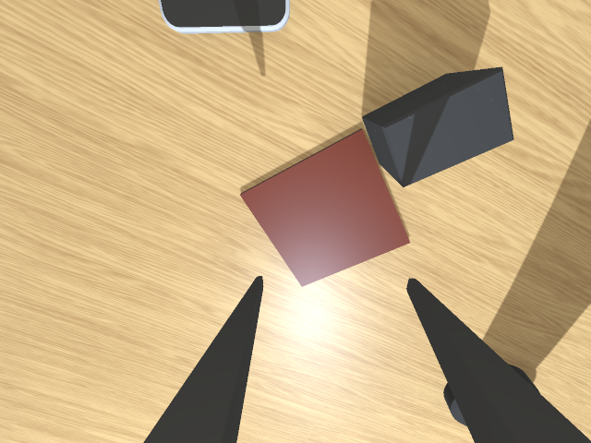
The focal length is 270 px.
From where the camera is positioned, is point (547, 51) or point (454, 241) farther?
point (454, 241)

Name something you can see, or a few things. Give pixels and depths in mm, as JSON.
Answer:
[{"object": "block", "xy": [440, 124], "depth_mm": 128}, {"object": "tile", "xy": [328, 210], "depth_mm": 206}]

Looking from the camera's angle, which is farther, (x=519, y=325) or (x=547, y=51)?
(x=519, y=325)

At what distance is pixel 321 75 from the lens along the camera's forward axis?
0.170 m

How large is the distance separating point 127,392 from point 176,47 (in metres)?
0.384

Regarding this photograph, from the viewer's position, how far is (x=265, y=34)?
161 mm

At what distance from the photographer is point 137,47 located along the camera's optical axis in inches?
6.56

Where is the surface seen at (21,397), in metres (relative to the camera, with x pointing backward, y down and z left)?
(-0.343, 0.227, 0.353)

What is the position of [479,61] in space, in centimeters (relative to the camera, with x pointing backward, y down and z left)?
(-16.3, -9.8, -11.3)

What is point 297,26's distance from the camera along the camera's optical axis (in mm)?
159

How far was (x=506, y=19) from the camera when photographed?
15.4 cm

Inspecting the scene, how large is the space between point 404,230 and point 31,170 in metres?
0.294

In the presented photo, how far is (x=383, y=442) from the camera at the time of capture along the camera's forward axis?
1.176 feet

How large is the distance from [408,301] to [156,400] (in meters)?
0.330

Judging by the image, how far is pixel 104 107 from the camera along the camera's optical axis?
18.3 cm

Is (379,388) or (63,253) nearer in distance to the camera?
(63,253)

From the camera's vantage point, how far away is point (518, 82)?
0.549 ft

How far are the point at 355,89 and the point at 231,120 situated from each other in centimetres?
8.6
